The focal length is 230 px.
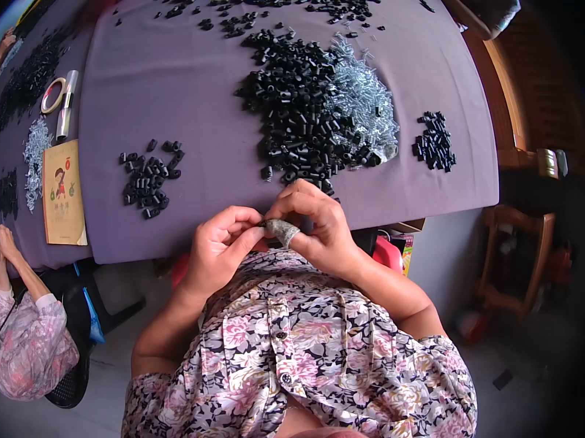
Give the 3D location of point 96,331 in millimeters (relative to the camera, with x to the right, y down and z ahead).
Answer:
(-655, 381, 466)

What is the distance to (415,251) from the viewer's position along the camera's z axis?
1125 millimetres

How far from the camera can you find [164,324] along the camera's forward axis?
25.5 centimetres

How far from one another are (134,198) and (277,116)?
0.786ft

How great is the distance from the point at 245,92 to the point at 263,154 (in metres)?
0.097

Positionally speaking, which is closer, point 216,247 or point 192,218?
point 216,247

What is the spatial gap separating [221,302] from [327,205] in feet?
0.744

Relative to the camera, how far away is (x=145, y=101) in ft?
0.842

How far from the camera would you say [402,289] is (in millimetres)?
300

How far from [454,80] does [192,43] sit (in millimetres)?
539

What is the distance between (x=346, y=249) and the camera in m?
0.251

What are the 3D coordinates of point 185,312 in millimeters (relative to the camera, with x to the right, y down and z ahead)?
(-140, 124, 254)

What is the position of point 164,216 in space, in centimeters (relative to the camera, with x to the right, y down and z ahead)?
(-18.2, -0.6, 28.5)

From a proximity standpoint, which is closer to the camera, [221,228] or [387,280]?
[221,228]

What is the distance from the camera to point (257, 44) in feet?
0.876

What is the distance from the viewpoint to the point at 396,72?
12.31 inches

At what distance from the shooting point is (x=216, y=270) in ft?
0.776

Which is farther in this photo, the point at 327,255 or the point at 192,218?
the point at 192,218

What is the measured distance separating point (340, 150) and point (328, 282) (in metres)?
0.189

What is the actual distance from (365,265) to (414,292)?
12.7 cm

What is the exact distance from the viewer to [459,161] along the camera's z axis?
1.169 feet
